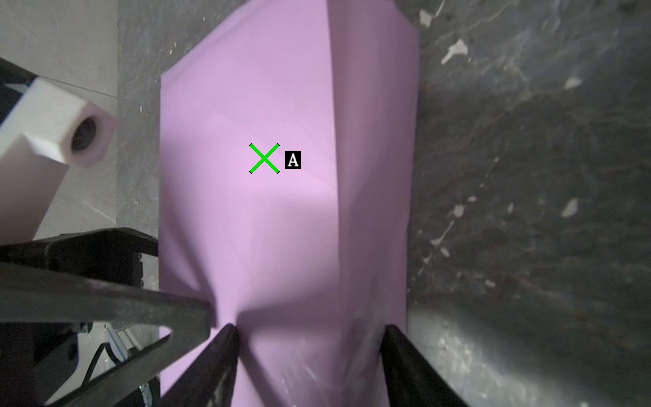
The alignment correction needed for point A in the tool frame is 1.5 cm to the left and 6.5 cm up.
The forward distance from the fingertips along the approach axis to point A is 1.5 cm.
